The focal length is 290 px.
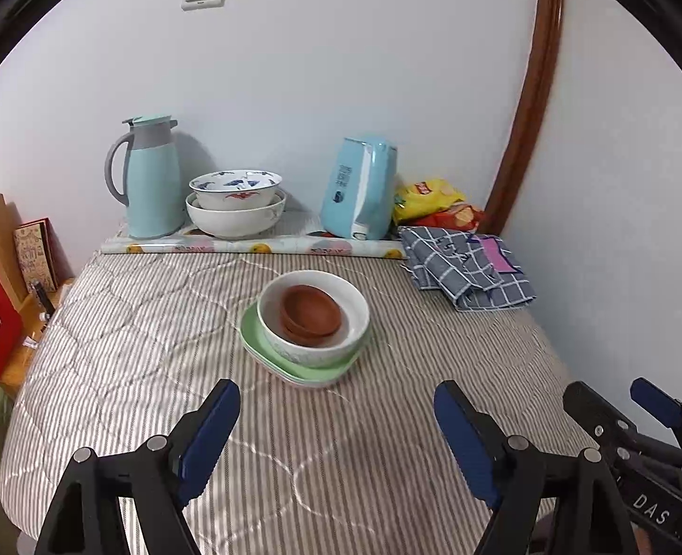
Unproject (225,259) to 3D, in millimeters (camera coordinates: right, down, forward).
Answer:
(-200, -34, 475)

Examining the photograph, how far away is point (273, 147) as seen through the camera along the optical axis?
58.0cm

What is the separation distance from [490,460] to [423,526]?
9.30 inches

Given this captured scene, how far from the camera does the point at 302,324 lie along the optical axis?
0.31 metres

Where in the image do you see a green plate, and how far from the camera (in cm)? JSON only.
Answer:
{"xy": [255, 335], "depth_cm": 32.8}

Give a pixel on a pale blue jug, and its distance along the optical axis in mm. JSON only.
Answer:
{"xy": [151, 188], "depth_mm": 436}

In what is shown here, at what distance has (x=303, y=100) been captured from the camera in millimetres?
531

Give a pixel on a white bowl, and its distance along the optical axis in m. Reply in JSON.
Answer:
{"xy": [359, 320], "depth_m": 0.325}

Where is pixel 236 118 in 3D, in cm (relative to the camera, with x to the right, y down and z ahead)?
(-21.9, -34.4, 52.2)

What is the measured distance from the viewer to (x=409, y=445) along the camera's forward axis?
0.890 ft

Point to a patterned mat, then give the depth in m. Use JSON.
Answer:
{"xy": [257, 248], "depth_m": 0.492}

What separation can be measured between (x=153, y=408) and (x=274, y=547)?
0.640 feet

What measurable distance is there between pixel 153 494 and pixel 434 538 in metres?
0.28

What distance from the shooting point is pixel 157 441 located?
0.07m

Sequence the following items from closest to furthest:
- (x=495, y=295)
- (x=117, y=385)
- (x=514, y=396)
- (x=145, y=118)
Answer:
(x=117, y=385) → (x=514, y=396) → (x=145, y=118) → (x=495, y=295)

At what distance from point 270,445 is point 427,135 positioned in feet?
2.29

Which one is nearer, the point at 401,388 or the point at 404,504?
the point at 404,504

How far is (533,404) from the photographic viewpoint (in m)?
0.33

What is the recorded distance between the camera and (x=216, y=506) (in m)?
0.19

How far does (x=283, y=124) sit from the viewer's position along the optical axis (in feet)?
1.82

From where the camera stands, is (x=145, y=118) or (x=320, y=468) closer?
(x=320, y=468)

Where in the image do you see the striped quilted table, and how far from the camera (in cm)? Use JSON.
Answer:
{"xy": [163, 337], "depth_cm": 32.6}

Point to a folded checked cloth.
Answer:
[465,273]
